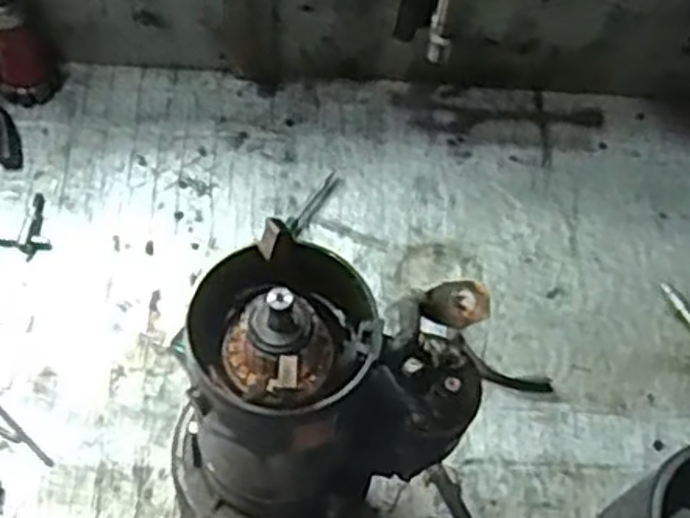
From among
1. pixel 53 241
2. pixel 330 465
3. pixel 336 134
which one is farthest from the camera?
pixel 336 134

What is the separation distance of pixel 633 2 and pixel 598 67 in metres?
0.071

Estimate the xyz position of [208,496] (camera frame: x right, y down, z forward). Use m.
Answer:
(-0.071, 0.124, 0.468)

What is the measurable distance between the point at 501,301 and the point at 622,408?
0.379ft

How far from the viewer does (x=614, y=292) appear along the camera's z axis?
27.75 inches

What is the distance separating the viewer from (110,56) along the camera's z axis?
2.573 ft

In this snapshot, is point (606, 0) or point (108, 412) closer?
point (108, 412)

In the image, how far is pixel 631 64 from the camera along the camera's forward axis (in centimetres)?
76.5

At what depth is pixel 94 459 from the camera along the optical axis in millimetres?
606

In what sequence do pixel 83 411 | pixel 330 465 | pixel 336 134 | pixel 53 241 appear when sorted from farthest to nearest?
pixel 336 134 > pixel 53 241 > pixel 83 411 > pixel 330 465

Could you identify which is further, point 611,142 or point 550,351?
point 611,142

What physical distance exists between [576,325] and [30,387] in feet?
1.323

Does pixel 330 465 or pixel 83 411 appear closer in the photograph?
pixel 330 465

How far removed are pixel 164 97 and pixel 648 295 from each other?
426mm

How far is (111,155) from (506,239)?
326 millimetres

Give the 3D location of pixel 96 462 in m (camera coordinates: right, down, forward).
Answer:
(-0.168, 0.137, 0.606)

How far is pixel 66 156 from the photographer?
2.390 feet

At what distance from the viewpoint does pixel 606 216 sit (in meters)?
0.741

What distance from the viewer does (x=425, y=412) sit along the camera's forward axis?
398 mm

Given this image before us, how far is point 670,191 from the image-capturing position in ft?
2.489

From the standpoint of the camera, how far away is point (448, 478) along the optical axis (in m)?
0.623

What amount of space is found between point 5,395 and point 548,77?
511mm

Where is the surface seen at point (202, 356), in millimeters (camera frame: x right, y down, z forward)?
(-56, 38, 352)
